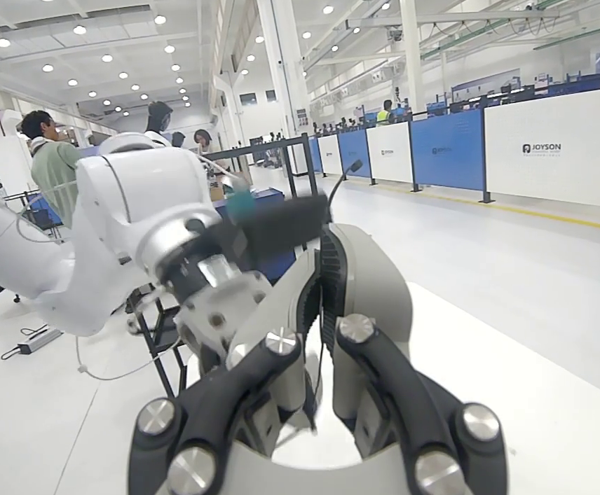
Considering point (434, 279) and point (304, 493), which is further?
point (434, 279)

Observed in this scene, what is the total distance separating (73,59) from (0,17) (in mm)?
1565

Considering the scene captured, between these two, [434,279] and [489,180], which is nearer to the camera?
[434,279]

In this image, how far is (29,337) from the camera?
2749 mm

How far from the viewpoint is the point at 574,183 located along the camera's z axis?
8.559ft

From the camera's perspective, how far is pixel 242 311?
0.25 m

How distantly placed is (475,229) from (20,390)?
364.9cm

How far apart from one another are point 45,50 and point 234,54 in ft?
10.08

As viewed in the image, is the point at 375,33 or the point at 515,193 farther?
the point at 375,33

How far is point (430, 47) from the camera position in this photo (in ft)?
17.59

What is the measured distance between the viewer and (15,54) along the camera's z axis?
5.16m

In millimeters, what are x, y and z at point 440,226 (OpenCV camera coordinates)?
(1386, -193, 3156)

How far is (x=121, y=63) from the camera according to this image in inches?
235.47

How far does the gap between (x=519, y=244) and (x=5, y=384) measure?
149.63 inches

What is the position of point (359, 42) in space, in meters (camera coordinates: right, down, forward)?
(1.054, -3.408, 5.486)

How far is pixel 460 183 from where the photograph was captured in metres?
3.72

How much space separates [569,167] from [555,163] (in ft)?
0.39

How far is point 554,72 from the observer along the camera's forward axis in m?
4.54

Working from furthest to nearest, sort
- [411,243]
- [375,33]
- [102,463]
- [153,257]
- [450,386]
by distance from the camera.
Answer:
[375,33], [411,243], [102,463], [450,386], [153,257]

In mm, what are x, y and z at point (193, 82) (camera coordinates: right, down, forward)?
(-1907, -3066, 6217)

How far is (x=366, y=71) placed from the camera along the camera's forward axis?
533.4cm

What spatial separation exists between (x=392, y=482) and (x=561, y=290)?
7.644ft

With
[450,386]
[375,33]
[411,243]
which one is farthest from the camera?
[375,33]
